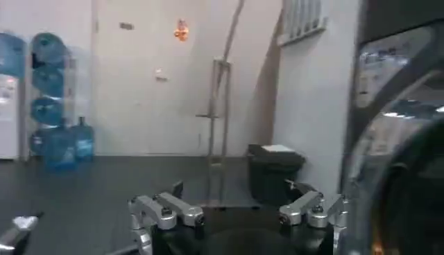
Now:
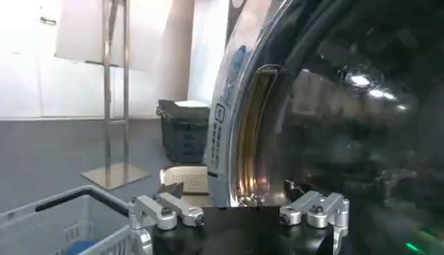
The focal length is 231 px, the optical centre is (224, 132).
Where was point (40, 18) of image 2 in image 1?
[156, 77]
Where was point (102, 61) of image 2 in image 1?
[209, 114]
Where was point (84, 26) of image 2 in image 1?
[200, 89]
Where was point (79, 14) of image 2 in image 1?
[197, 81]
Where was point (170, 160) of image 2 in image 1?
[257, 200]
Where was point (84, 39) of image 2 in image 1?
[198, 99]
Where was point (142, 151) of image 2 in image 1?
[231, 190]
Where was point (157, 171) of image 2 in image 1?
hidden
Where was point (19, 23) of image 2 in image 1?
[144, 83]
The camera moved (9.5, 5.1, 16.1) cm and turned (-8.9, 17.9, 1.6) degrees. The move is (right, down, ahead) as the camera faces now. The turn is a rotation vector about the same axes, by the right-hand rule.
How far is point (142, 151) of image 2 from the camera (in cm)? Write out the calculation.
Match in image 1: (231, 190)
Lens distortion: small
Corrected for the turn = (231, 190) rotated by (8.9, -17.9, -1.6) degrees = (159, 155)
Disparity in x = 159 - 142 = 17 px
Pixels from centre = 159 - 224 = -65 px
Depth = (focal length · move right - pixels from centre · move ahead) / disparity = (231 · 9.5 - (-65) · 16.1) / 17 = (2194.5 - (-1046.5)) / 17 = 3241 / 17 = 190.6 cm
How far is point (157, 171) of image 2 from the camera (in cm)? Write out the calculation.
Match in image 1: hidden, so can't triangulate
Depth by eye ≈ 155.5 cm
